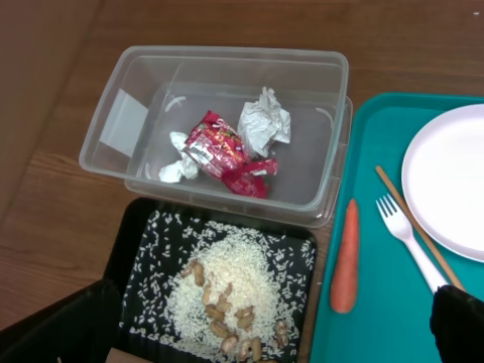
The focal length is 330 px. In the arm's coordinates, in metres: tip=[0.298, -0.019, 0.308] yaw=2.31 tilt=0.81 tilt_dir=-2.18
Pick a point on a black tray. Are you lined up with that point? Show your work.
Black tray: at (136, 344)
Where the gripper would land if lowered straight down: (334, 296)
Offset right in the picture ≈ -0.260 m
Offset up in the picture ≈ -0.064 m
Picture right, in the arm's axes = (cos(yaw), sin(yaw)) = (cos(2.31), sin(2.31)) = (-0.674, 0.739)
Picture up, in the arm's axes = (-sin(yaw), cos(yaw)) = (-0.739, -0.674)
Move = offset right × picture right + offset up × picture up = -0.260 × (-0.674, 0.739) + (-0.064) × (-0.739, -0.674) = (0.223, -0.149) m
Goal = tip + move = (0.298, -0.019) + (0.223, -0.149) = (0.521, -0.168) m
Distance to move = √(0.223² + (-0.149)²) = 0.268 m
Lined up (within 0.02 m)? 0.268 ≥ 0.02, so no
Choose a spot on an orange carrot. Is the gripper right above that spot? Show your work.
Orange carrot: at (347, 266)
Where the gripper would land if lowered straight down: (334, 296)
Offset right in the picture ≈ 0.015 m
Offset up in the picture ≈ 0.031 m
Picture right, in the arm's axes = (cos(yaw), sin(yaw)) = (cos(2.31), sin(2.31)) = (-0.674, 0.739)
Picture up, in the arm's axes = (-sin(yaw), cos(yaw)) = (-0.739, -0.674)
Move = offset right × picture right + offset up × picture up = 0.015 × (-0.674, 0.739) + 0.031 × (-0.739, -0.674) = (-0.033, -0.010) m
Goal = tip + move = (0.298, -0.019) + (-0.033, -0.010) = (0.265, -0.029) m
Distance to move = √((-0.033)² + (-0.010)²) = 0.034 m
Lined up (within 0.02 m)? 0.034 ≥ 0.02, so no
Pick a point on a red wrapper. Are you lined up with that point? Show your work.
Red wrapper: at (214, 147)
Where the gripper would land if lowered straight down: (334, 296)
Offset right in the picture ≈ -0.144 m
Offset up in the picture ≈ 0.180 m
Picture right, in the arm's axes = (cos(yaw), sin(yaw)) = (cos(2.31), sin(2.31)) = (-0.674, 0.739)
Picture up, in the arm's axes = (-sin(yaw), cos(yaw)) = (-0.739, -0.674)
Move = offset right × picture right + offset up × picture up = -0.144 × (-0.674, 0.739) + 0.180 × (-0.739, -0.674) = (-0.036, -0.228) m
Goal = tip + move = (0.298, -0.019) + (-0.036, -0.228) = (0.262, -0.247) m
Distance to move = √((-0.036)² + (-0.228)²) = 0.231 m
Lined up (within 0.02 m)? 0.231 ≥ 0.02, so no
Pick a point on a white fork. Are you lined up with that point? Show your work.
White fork: at (395, 221)
Where the gripper would land if lowered straight down: (334, 296)
Offset right in the picture ≈ 0.073 m
Offset up in the picture ≈ 0.083 m
Picture right, in the arm's axes = (cos(yaw), sin(yaw)) = (cos(2.31), sin(2.31)) = (-0.674, 0.739)
Picture up, in the arm's axes = (-sin(yaw), cos(yaw)) = (-0.739, -0.674)
Move = offset right × picture right + offset up × picture up = 0.073 × (-0.674, 0.739) + 0.083 × (-0.739, -0.674) = (-0.111, -0.002) m
Goal = tip + move = (0.298, -0.019) + (-0.111, -0.002) = (0.187, -0.021) m
Distance to move = √((-0.111)² + (-0.002)²) = 0.111 m
Lined up (within 0.02 m)? 0.111 ≥ 0.02, so no
